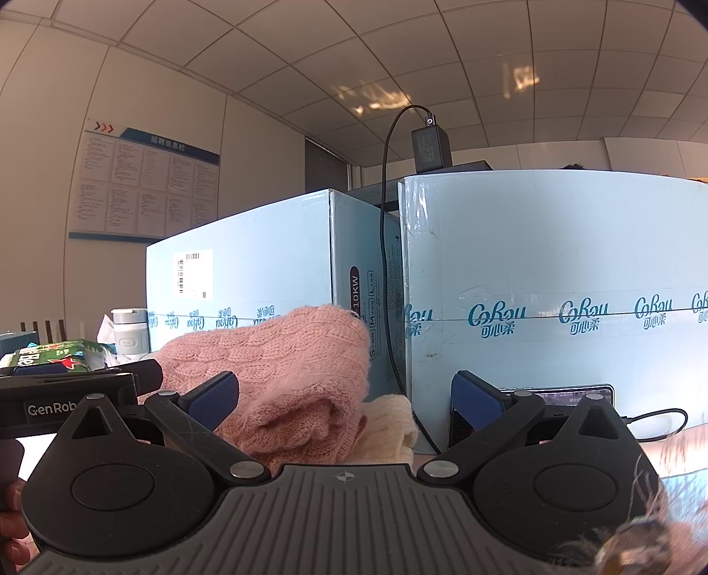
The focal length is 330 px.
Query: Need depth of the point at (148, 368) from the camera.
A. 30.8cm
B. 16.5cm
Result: B
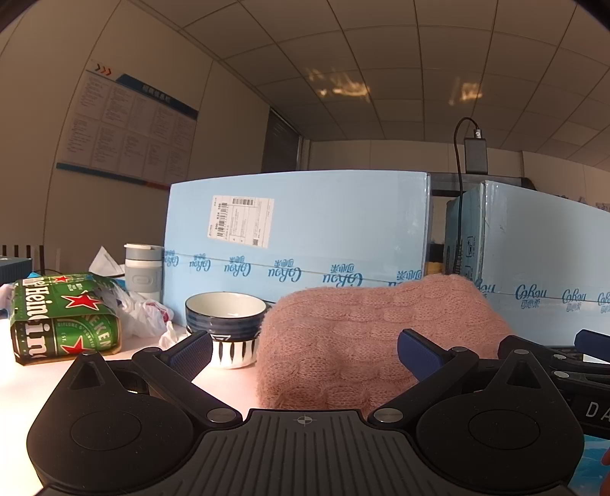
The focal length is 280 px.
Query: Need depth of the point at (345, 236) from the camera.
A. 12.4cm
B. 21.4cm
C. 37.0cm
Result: C
